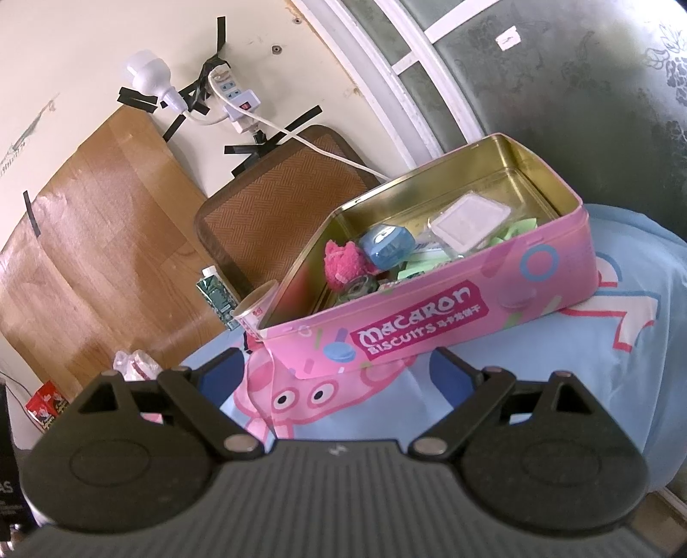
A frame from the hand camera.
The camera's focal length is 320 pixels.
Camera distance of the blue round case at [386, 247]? Approximately 33.5 centimeters.
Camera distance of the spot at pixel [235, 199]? Approximately 62.5 centimeters.
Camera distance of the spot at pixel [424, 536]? Approximately 3.3 centimeters.
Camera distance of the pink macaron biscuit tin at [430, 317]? Approximately 22.7 centimeters.
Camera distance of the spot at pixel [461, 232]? Approximately 29.8 centimeters.
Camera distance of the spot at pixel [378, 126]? Approximately 67.4 centimeters.
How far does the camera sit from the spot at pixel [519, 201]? About 33.0 centimeters.
